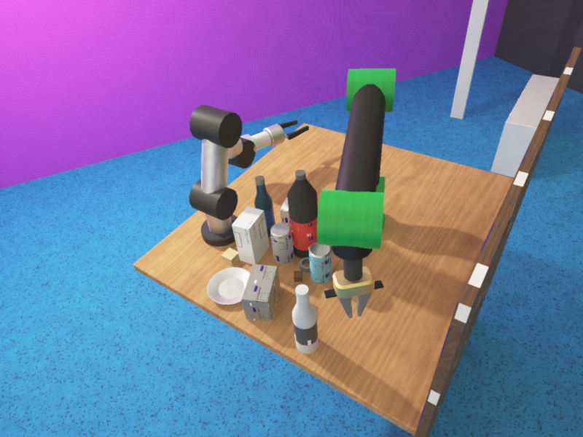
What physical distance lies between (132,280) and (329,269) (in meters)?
1.69

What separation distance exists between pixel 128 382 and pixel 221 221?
115.6 cm

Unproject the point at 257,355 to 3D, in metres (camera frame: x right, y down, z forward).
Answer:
(-0.169, 0.686, 2.045)

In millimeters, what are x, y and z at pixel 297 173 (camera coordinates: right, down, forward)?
(17, -126, 1148)

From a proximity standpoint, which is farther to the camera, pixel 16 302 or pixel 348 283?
pixel 16 302

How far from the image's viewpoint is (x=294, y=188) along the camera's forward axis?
116.8cm

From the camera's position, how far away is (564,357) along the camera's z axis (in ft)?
6.28

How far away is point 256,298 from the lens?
3.626 feet

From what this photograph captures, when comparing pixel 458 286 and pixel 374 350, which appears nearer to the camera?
pixel 374 350

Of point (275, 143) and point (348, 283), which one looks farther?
point (275, 143)

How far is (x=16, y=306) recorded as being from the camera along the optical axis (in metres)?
2.40

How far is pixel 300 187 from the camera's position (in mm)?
1159

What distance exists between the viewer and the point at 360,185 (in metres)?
0.80

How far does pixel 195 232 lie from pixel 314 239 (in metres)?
0.45

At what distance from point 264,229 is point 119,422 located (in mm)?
1249

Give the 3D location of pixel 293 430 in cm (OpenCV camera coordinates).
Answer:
(0.8, 91.5, 177.0)

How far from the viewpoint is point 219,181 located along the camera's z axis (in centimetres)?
128.2

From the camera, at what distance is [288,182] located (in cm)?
163.9

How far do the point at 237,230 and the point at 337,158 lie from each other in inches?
26.74

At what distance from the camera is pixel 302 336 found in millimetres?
1021

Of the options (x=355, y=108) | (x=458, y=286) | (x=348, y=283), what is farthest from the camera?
(x=458, y=286)

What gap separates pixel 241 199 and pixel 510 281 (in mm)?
1616

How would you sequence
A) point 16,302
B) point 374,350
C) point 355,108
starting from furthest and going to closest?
point 16,302 → point 374,350 → point 355,108
